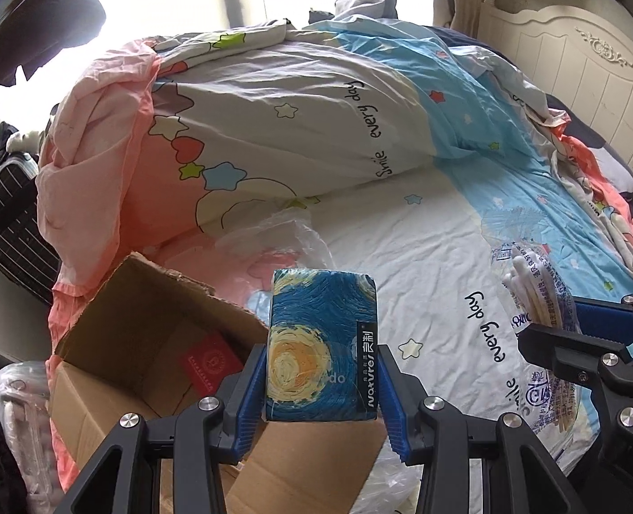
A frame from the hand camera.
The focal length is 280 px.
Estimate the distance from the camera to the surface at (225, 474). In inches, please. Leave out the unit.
9.4
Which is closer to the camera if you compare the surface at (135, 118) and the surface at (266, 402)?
surface at (266, 402)
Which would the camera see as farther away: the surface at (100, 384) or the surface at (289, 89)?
surface at (289, 89)
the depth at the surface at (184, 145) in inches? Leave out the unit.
13.6
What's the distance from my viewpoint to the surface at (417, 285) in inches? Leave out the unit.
15.2
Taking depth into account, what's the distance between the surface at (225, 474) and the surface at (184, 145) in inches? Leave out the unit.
17.5
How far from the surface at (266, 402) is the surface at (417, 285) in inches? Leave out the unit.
13.4
